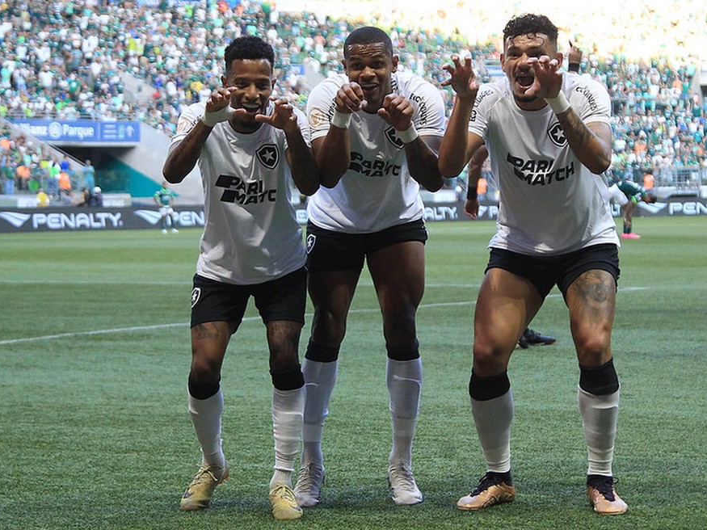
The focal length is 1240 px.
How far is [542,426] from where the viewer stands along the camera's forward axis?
7213 mm

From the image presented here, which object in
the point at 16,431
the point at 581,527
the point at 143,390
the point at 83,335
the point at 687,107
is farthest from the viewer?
the point at 687,107

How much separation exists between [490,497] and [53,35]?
143ft

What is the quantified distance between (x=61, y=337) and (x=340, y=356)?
127 inches

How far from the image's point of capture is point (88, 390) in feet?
28.9

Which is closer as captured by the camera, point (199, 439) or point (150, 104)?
point (199, 439)

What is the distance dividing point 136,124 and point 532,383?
38515mm

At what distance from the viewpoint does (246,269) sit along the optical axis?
5487 mm

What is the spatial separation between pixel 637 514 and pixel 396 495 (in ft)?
3.44

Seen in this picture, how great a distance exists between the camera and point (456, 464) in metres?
6.24

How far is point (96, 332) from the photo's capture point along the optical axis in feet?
41.1

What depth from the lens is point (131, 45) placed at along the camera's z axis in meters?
48.5

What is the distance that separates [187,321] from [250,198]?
26.6 feet

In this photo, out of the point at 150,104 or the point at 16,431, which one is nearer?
the point at 16,431

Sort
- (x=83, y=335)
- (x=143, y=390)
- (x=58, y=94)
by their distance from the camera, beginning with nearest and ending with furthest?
(x=143, y=390) → (x=83, y=335) → (x=58, y=94)

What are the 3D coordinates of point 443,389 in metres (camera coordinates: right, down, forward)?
(0.64, 0.88, 8.74)

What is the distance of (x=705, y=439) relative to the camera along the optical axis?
6652 millimetres

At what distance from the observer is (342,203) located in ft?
19.3

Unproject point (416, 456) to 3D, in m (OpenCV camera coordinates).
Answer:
(0.33, 1.00, 6.45)

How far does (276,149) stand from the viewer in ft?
17.9

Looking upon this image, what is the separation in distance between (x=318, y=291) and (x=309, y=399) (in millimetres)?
528

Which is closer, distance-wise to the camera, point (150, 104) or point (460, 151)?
point (460, 151)

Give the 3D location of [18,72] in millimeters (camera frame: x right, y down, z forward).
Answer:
(-11840, -6805, 43935)
